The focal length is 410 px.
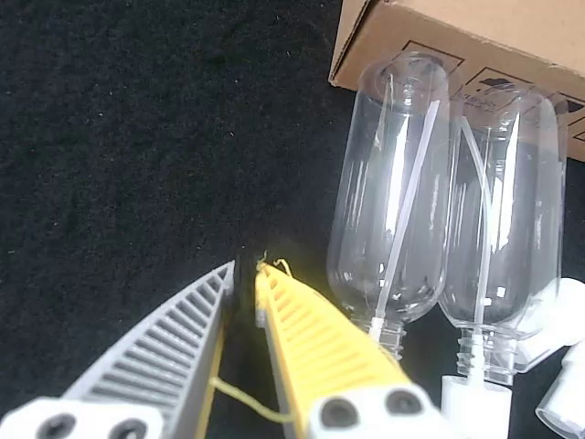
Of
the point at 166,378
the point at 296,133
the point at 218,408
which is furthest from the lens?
the point at 296,133

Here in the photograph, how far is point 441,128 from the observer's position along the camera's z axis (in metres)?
0.158

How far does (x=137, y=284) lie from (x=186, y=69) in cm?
9.4

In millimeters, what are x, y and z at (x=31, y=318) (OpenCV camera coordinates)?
(-85, 36, 142)

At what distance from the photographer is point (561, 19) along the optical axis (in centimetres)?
15.8

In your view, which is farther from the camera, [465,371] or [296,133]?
[296,133]

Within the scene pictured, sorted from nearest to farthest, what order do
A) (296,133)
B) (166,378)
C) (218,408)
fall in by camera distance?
(166,378)
(218,408)
(296,133)

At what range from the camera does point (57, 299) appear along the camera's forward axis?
0.476 feet

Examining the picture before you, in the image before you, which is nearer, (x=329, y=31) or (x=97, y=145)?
(x=97, y=145)

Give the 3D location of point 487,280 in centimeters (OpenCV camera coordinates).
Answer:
(7.3, 2.4, 14.8)

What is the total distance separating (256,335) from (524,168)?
0.118 meters

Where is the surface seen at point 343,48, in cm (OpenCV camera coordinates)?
(2.5, -6.8, 17.2)

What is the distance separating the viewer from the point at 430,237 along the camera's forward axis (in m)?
0.145

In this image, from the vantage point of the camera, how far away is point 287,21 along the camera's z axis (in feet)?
0.649

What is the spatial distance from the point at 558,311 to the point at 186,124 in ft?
0.548

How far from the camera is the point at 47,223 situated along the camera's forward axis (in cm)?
15.1

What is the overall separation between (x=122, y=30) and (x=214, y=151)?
0.067 m

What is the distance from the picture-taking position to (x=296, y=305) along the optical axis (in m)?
0.115

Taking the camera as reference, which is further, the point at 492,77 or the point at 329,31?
the point at 329,31

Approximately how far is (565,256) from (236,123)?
160mm

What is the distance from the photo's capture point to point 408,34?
15.2 centimetres

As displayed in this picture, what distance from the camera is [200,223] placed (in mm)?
162

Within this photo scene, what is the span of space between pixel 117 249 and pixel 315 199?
80 mm
